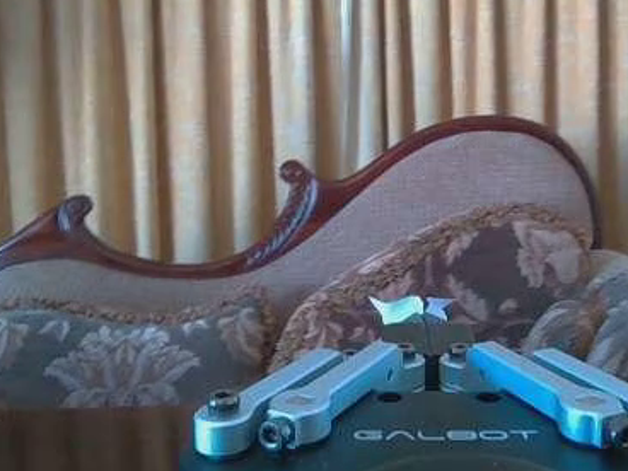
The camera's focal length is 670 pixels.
Prompt: Is the surface at x=98, y=41 more than 4 m from where the picture was taken? Reply YES or NO.
Response: NO

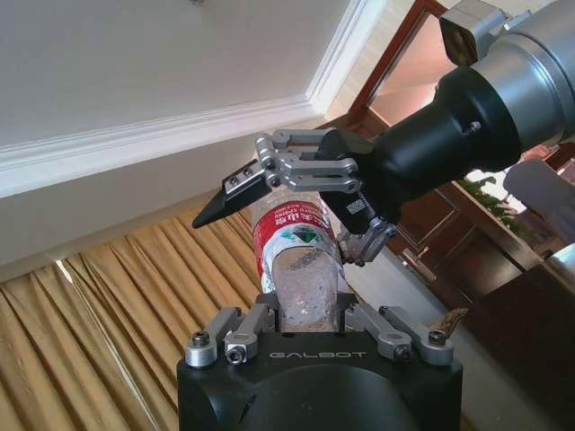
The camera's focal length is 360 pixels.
Prompt: Is the surface at x=91, y=379 more than 4 m from where the picture was taken? Reply YES or NO.
Response: NO

